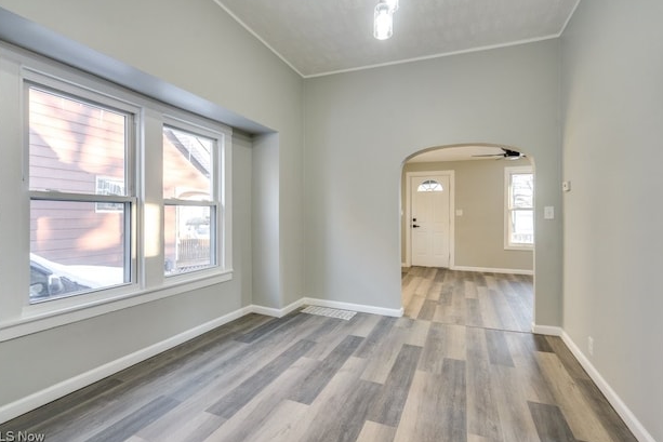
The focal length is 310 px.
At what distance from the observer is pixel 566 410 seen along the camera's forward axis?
1.95 metres

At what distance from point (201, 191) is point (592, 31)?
3650 millimetres

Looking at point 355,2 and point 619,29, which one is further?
point 355,2

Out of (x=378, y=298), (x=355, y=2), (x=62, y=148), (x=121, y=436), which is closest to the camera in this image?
(x=121, y=436)

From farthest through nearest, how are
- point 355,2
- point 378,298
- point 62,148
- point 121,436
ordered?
point 378,298
point 355,2
point 62,148
point 121,436

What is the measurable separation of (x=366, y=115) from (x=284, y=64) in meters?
1.16

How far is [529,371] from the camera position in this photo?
2438 millimetres

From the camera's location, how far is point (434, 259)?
7363mm

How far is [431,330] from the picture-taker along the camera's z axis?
3.30 metres

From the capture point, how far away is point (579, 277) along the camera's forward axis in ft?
8.62

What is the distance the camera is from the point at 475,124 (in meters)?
3.38

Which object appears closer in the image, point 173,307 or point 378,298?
point 173,307

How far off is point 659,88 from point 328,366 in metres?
2.67

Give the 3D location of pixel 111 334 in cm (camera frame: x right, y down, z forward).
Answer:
(-166, 86, 234)

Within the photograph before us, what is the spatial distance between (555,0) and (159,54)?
3.20 meters

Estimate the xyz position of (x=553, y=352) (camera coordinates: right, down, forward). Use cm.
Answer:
(197, 117, 276)

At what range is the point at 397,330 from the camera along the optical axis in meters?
3.31

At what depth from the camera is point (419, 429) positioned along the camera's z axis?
1777mm

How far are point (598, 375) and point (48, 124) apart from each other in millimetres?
4169

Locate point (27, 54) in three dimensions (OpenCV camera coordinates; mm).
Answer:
(-1840, -1009, 1856)

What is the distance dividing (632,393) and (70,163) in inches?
151

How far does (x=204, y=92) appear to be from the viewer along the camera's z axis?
261 cm
